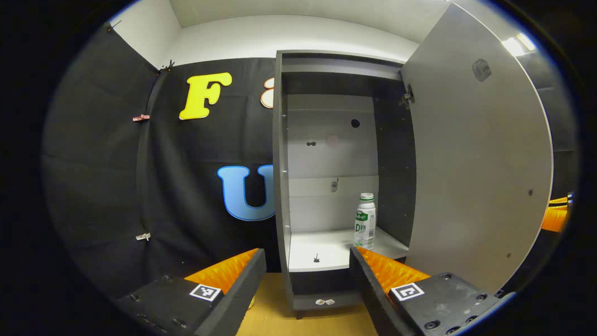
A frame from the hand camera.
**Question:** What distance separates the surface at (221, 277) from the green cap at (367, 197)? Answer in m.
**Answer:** 0.445 metres

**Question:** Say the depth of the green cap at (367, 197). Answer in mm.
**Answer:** 464 millimetres

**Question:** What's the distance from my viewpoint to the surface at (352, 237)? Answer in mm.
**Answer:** 566 millimetres

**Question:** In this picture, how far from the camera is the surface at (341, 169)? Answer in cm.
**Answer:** 67.1 centimetres

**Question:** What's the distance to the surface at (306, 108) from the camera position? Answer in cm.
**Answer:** 67.6 centimetres

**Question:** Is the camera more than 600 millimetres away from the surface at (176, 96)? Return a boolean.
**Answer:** true

